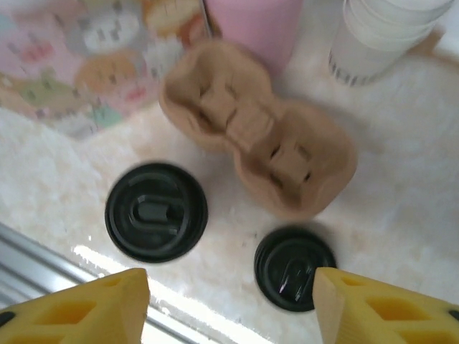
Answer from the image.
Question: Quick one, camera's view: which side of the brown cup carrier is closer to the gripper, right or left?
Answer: left

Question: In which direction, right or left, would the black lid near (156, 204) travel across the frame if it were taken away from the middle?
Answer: left

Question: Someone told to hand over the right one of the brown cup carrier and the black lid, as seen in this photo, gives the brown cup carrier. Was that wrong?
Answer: no

